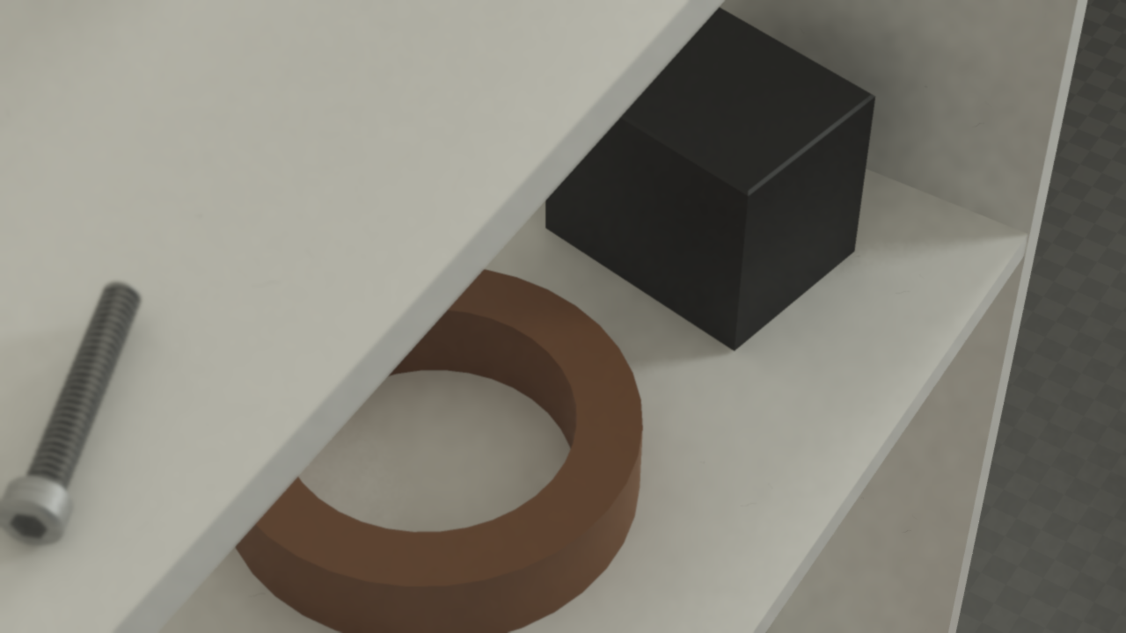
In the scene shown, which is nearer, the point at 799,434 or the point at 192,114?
the point at 192,114

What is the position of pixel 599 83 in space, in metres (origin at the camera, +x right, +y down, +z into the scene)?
(0.006, -0.037, 0.401)

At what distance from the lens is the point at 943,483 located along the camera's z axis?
812 mm

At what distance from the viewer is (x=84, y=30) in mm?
408

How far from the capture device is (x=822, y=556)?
871 millimetres

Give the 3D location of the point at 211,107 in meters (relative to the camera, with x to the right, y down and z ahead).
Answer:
(-0.056, -0.033, 0.396)

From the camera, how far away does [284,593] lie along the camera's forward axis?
623mm

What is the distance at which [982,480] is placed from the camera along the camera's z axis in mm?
805

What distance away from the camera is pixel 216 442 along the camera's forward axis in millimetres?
347

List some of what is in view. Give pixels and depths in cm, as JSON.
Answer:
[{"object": "box", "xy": [725, 181], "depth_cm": 64.8}]

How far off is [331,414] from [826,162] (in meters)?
0.335

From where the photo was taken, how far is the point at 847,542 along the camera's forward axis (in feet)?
2.816

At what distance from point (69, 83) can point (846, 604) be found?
1.748 feet

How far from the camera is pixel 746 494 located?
653mm

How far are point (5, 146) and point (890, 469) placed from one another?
48.1 centimetres

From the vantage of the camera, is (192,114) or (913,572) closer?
(192,114)

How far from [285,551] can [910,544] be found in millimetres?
297

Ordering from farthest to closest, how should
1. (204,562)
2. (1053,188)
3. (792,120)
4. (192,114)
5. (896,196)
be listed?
(1053,188) > (896,196) > (792,120) > (192,114) > (204,562)
